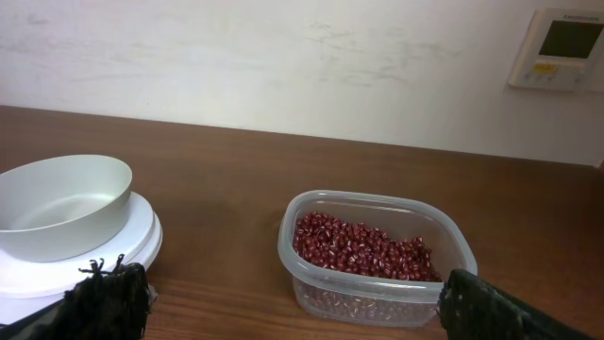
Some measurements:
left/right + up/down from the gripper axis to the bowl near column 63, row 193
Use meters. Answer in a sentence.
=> The alignment correction needed for the bowl near column 63, row 193 in gripper coordinates is 0.247 meters to the left and 0.082 meters down.
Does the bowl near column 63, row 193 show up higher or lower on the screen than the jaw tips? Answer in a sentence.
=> The bowl near column 63, row 193 is higher in the photo.
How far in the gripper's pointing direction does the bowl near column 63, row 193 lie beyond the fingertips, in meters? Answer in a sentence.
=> In the pointing direction, the distance still to close between the jaws and the bowl near column 63, row 193 is 0.204 meters.
